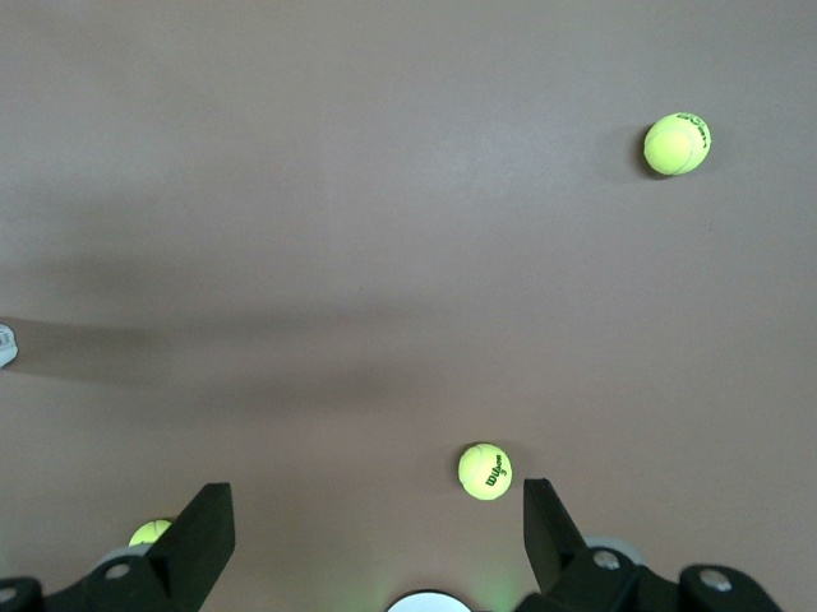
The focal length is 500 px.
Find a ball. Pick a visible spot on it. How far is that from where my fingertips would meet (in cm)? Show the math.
Where the fingertips would meet: at (378, 487), depth ≈ 16.4 cm
Ball: at (679, 140), depth ≈ 53.3 cm
Forward = object depth − fingertip depth = 53.3 − 16.4 = 36.9 cm
Right of the fingertips ≈ 30.3 cm
Down from the fingertips ≈ -24.2 cm
Distance = √(forward² + right² + down²) = √(36.9² + 30.3² + (-24.2)²) = 53.5 cm
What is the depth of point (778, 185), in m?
0.59
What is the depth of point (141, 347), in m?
0.66
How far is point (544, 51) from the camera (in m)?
0.57
